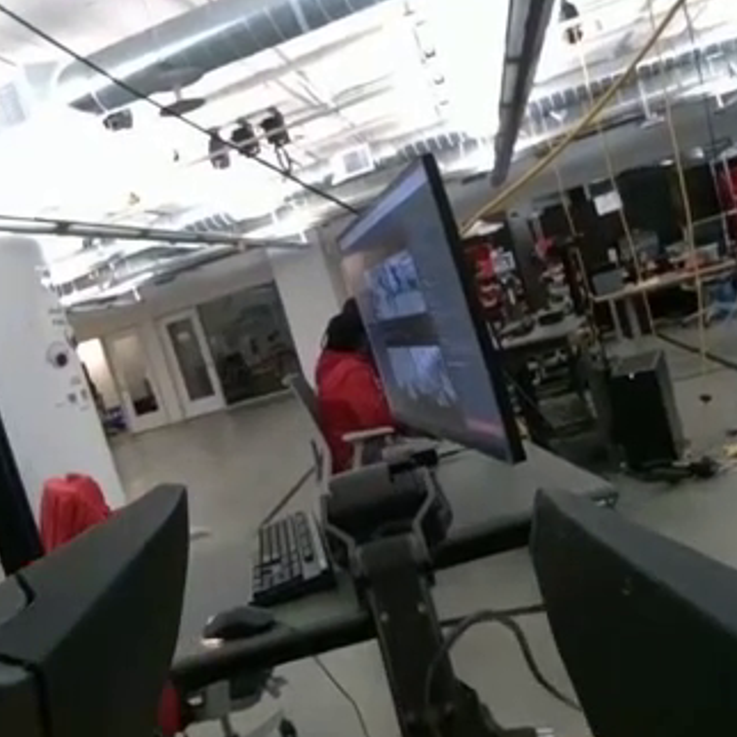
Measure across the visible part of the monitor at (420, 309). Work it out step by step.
Real size ≈ 41.8 cm
Edges: (382, 196), (466, 446)
Size in pixels = √((466 − 382)² + (446 − 196)²) = 264 px
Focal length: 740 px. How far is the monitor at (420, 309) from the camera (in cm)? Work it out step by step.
Distance = focal length × real size ÷ size in pixels = 740 × 41.8 ÷ 264 = 117.2 cm
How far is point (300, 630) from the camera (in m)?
1.160
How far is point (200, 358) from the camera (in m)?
5.436
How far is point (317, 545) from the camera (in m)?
1.416
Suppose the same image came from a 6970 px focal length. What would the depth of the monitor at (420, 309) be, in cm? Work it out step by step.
Distance = focal length × real size ÷ size in pixels = 6970 × 41.8 ÷ 264 = 1103.6 cm
